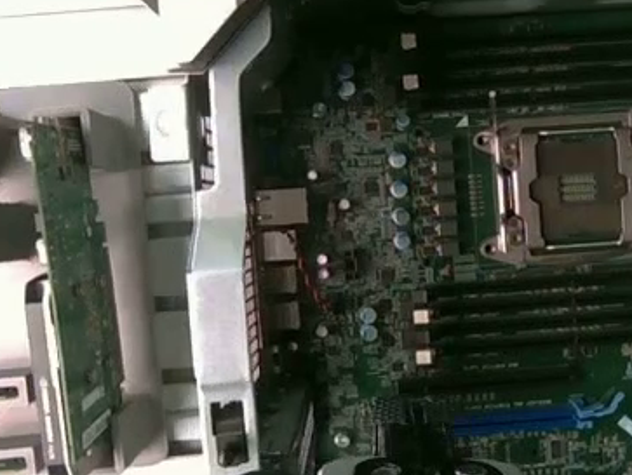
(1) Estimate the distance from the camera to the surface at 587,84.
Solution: 34.1 cm.
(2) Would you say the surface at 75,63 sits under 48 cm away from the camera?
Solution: Yes.
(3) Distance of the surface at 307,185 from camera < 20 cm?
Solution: No.
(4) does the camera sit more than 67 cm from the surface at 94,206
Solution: No.
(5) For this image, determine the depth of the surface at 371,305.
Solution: 35.5 cm.
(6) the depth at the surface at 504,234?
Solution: 34.5 cm.
